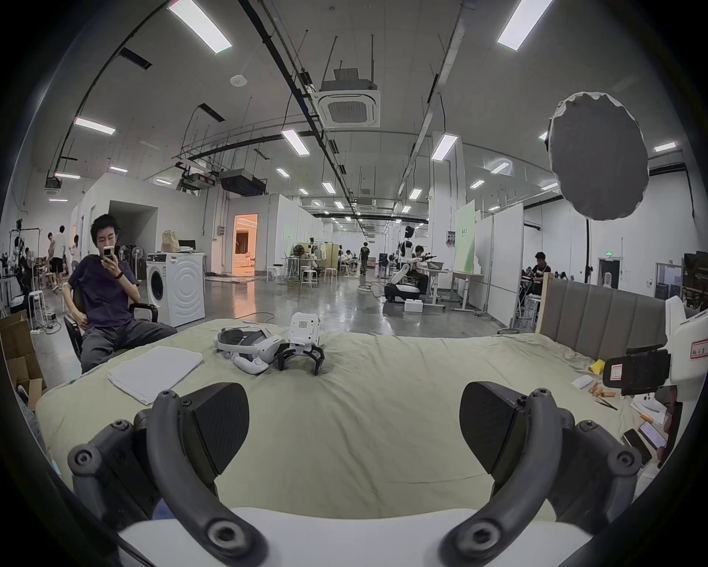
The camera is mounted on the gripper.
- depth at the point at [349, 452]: 0.3 meters
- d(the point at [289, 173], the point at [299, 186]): 0.7 meters
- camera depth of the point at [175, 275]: 1.7 meters
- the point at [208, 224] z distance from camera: 5.8 meters
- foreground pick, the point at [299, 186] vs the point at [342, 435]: the point at [342, 435]
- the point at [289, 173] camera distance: 6.4 meters
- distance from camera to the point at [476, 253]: 3.6 meters
